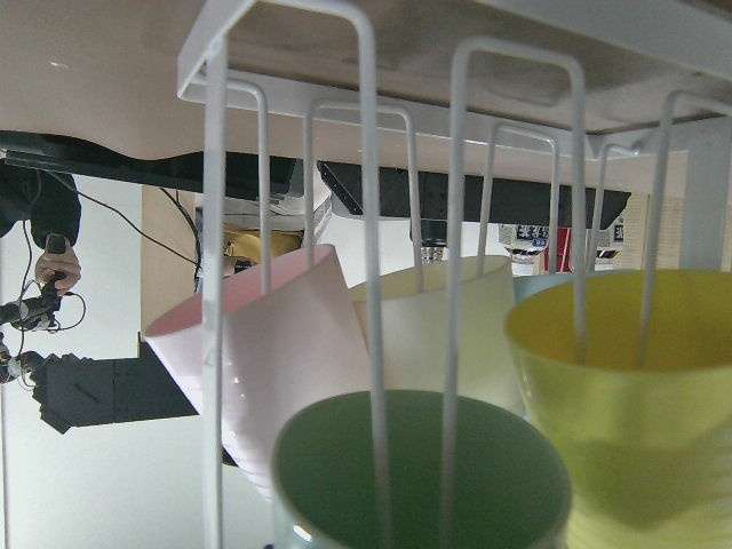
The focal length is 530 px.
Input: Estimate the camera's range to the spot at <162, 39>. Measure in centimetres. Number only.
Output: 17.4
Input: Estimate the camera's range to the spot at <302, 386>. Measure in centimetres. Number only.
Output: 17.8
Input: Estimate the camera's range to the spot at <180, 187>. Measure in centimetres. Number only.
Output: 46.5
Input: Estimate the camera's range to the spot at <310, 486>. Measure in centimetres. Number only.
Output: 15.0
